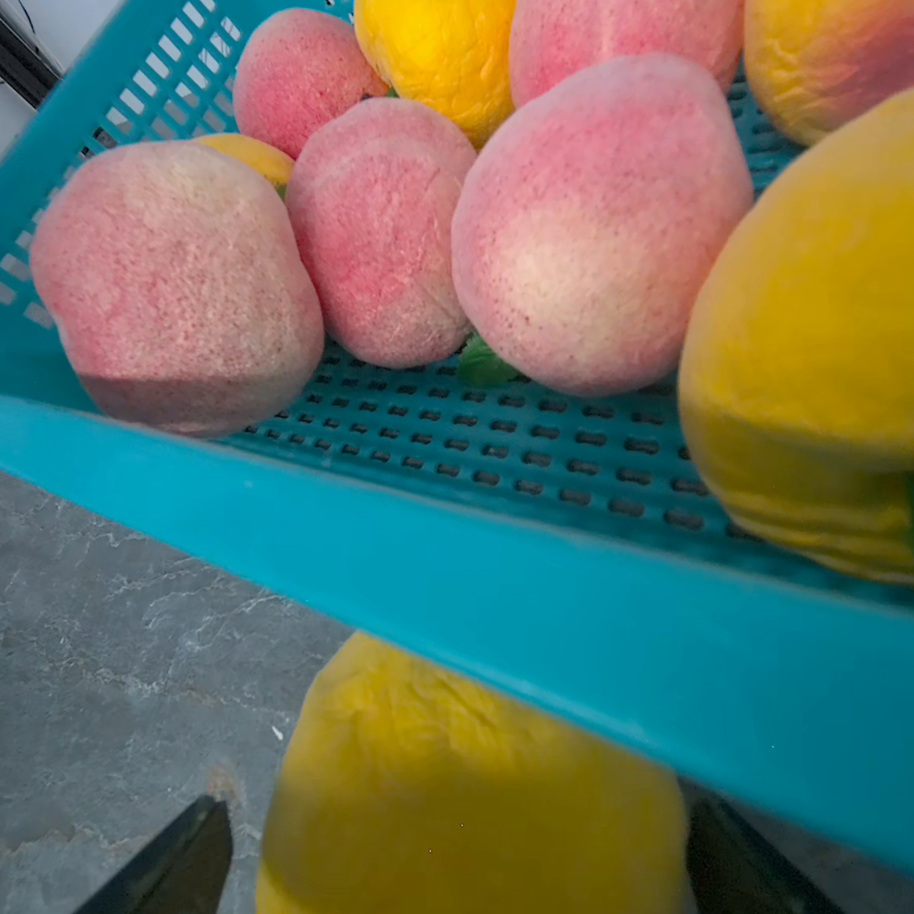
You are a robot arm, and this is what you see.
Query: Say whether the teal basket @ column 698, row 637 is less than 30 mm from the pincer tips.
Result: Nope.
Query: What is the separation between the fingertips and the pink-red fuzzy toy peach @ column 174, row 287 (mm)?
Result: Roughly 123 mm.
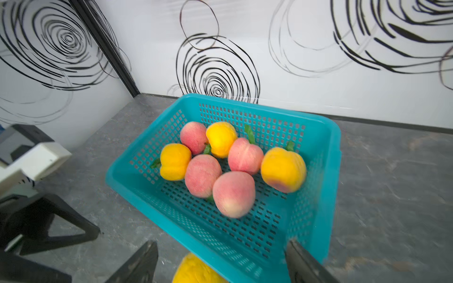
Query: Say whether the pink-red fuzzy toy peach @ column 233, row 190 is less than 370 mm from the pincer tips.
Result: Yep.
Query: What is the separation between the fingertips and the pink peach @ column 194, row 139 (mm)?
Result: Roughly 283 mm.
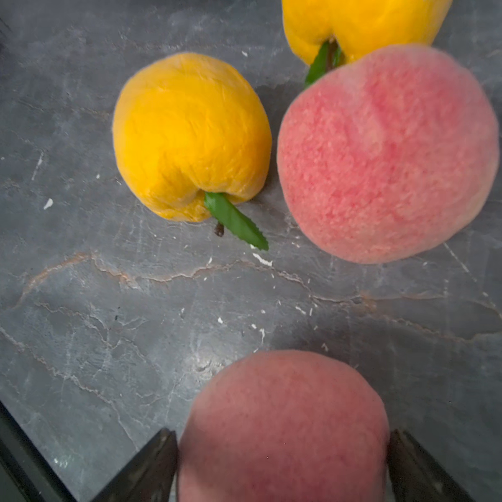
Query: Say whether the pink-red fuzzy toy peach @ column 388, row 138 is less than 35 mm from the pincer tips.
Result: Nope.
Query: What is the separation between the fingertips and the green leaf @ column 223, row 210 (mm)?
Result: Roughly 91 mm.
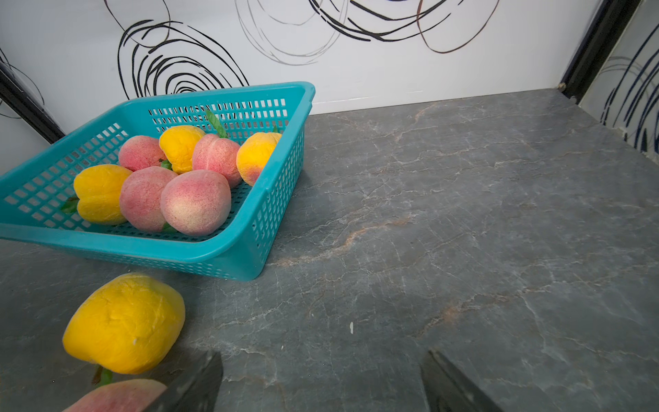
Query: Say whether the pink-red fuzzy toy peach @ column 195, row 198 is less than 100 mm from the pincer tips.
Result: Nope.
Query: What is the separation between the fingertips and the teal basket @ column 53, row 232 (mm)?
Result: Roughly 243 mm.
